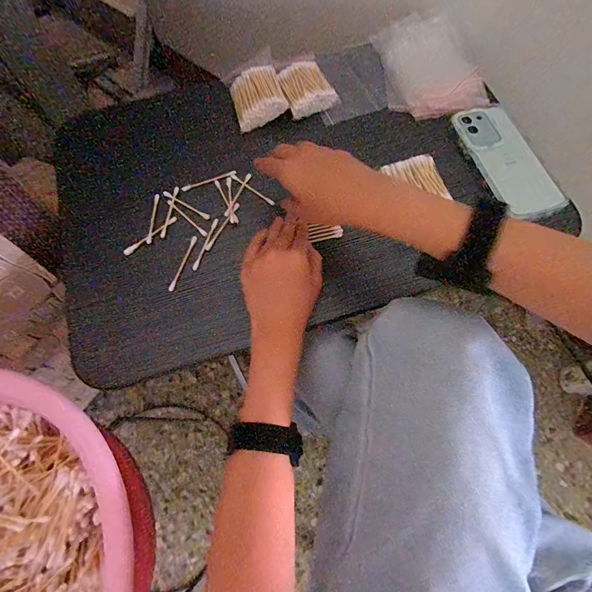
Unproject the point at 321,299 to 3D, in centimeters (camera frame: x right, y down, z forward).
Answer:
(2.7, 0.3, 36.4)

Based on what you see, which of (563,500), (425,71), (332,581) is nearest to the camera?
(332,581)

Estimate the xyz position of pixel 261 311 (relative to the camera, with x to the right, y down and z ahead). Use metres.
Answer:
(-0.033, 0.015, 0.331)

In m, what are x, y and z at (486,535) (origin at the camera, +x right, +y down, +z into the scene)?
(0.142, 0.178, 0.256)

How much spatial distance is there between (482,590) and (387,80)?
1.813ft

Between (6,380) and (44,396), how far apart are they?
0.044 metres

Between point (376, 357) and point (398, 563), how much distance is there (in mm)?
156

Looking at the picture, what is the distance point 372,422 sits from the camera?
293 mm

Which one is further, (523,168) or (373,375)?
(523,168)

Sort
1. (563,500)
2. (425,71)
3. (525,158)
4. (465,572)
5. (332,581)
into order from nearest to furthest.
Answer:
(465,572) < (332,581) < (525,158) < (425,71) < (563,500)

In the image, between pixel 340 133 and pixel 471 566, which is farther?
pixel 340 133

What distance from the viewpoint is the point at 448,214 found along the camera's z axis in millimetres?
258

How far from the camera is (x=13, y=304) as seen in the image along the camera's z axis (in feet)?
1.425

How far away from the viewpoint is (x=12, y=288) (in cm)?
42.2

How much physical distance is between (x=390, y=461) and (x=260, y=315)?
0.168 m

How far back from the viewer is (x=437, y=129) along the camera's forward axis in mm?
439

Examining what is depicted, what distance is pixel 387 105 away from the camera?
0.464m

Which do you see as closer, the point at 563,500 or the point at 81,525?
the point at 81,525

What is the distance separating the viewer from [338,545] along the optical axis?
0.291 m

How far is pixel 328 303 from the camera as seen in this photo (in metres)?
0.362

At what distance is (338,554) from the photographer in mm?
290

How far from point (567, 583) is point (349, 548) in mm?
192

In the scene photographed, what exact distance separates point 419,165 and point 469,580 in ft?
1.288
